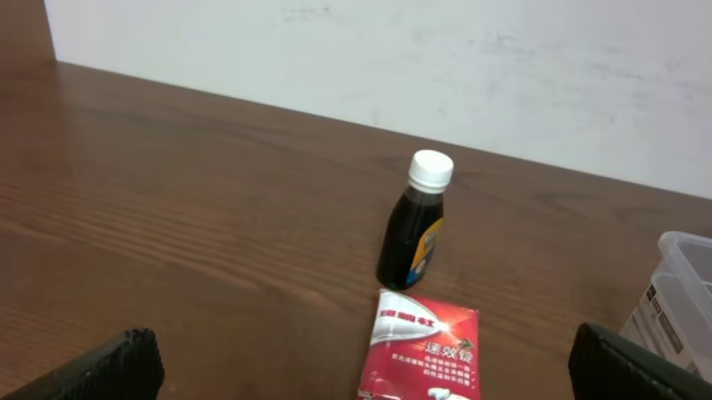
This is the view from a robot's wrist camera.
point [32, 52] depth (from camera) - 24 inches
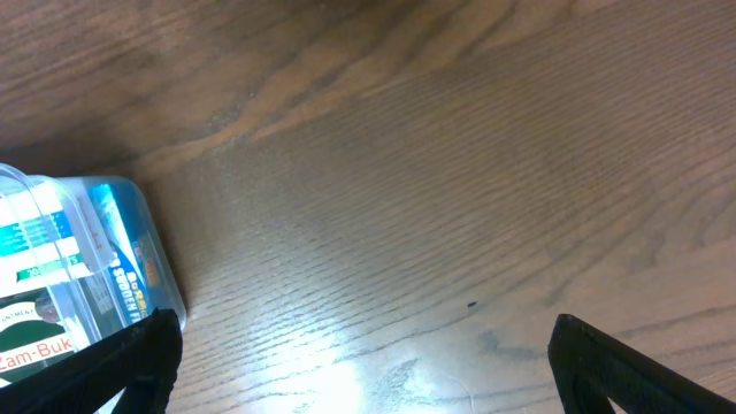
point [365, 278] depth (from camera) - 10 inches
